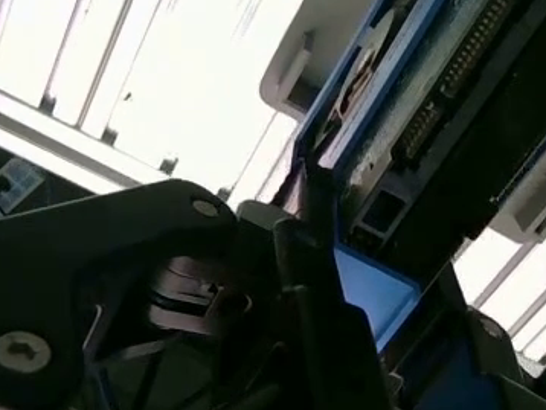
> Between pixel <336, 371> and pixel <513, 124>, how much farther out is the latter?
33 millimetres
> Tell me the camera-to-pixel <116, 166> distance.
403 millimetres
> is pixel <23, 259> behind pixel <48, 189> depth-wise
nope
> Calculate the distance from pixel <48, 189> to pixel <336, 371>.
1342 millimetres
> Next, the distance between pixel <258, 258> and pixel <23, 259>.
43 millimetres
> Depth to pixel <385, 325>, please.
126 millimetres
